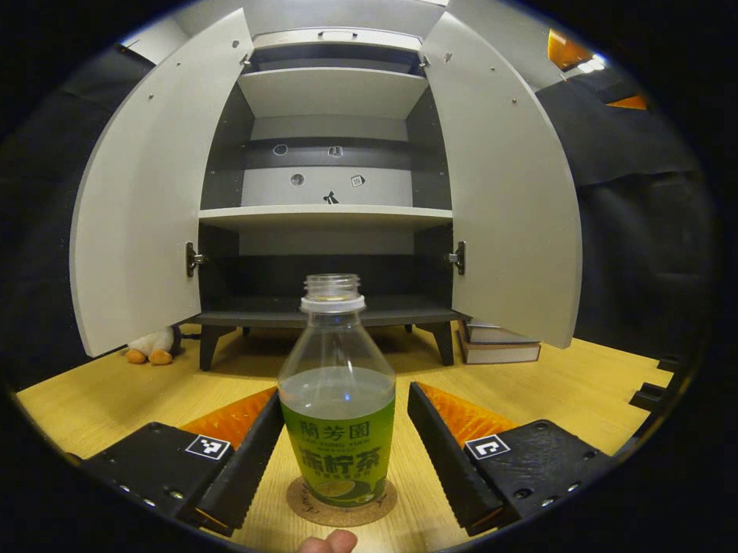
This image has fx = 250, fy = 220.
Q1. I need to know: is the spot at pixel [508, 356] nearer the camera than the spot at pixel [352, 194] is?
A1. yes

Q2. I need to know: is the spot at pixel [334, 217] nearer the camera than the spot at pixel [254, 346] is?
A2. yes

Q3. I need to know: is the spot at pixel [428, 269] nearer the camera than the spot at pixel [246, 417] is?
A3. no

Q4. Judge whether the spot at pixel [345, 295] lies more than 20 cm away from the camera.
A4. no

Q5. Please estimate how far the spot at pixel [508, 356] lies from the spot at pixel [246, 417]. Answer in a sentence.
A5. distance from the spot at pixel [508, 356] to the spot at pixel [246, 417] is roughly 48.0 cm

